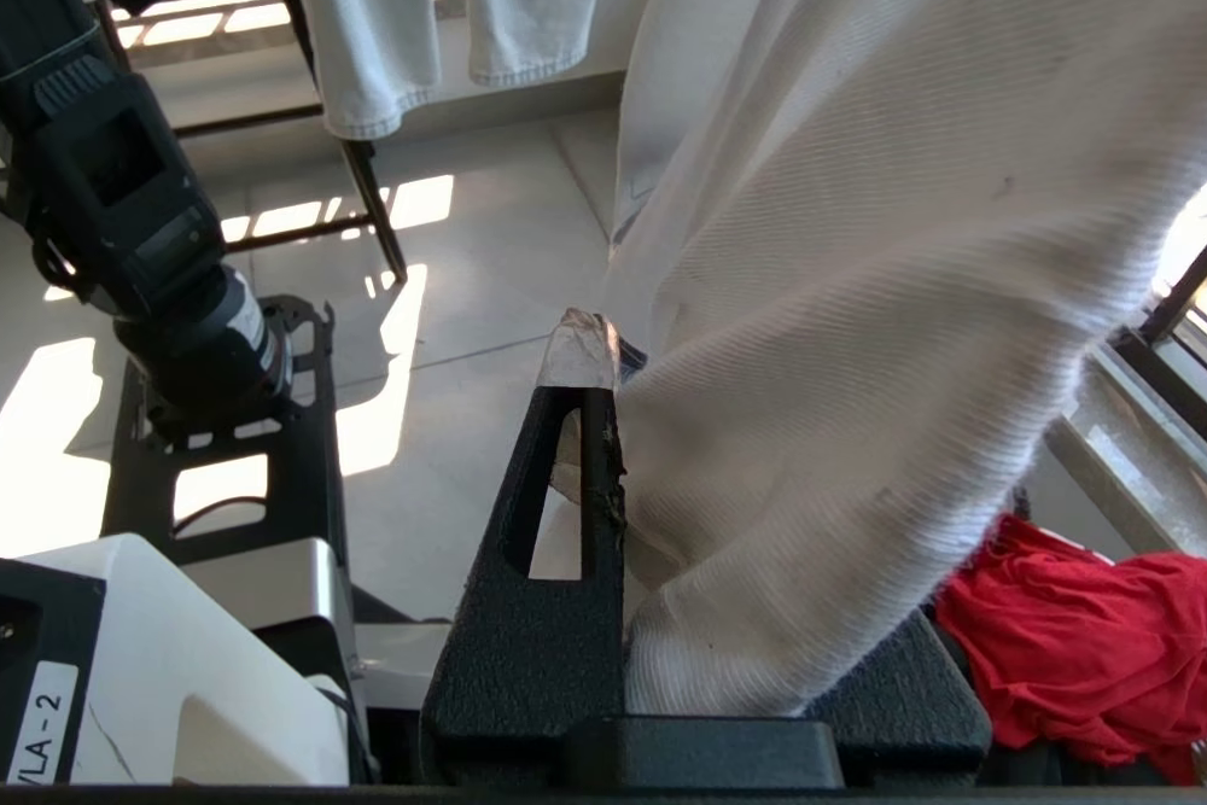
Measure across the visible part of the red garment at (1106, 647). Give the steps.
True size ≈ 15.5 cm
Edge pixels: (1083, 758), (1126, 560)
Size in pixels = √((1126 - 1083)² + (758 - 560)²) = 203 px
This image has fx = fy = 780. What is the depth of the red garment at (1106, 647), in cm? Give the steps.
Distance from the camera = focal length · true size / size in pixels = 780 · 15.5 / 203 = 59.6 cm
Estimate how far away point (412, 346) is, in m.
1.186
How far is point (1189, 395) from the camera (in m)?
0.753
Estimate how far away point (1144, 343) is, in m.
0.807
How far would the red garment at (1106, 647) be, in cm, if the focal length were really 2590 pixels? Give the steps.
Distance from the camera = focal length · true size / size in pixels = 2590 · 15.5 / 203 = 197.8 cm
